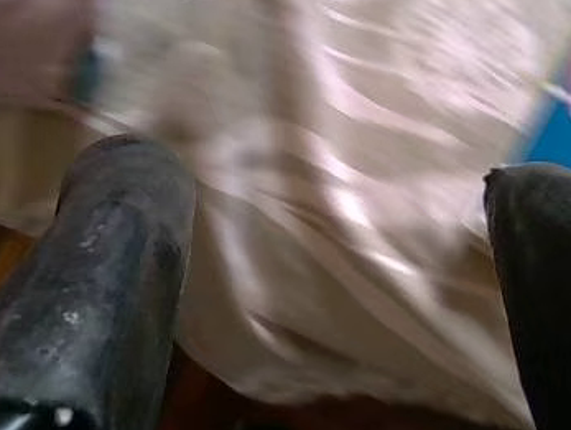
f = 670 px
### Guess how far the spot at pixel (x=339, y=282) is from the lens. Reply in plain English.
Estimated at 29.1 cm.

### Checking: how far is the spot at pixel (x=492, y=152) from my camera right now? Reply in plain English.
Estimated at 26.1 cm.

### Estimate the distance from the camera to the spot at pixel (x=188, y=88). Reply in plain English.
Its depth is about 26.7 cm.

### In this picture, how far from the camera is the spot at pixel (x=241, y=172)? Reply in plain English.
I'd estimate 27.9 cm.

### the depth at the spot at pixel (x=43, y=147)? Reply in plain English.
Approximately 28.5 cm.

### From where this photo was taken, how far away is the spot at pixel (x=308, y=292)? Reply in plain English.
That's 29.7 cm.

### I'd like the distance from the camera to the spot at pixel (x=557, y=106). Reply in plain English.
It's about 26.0 cm away.

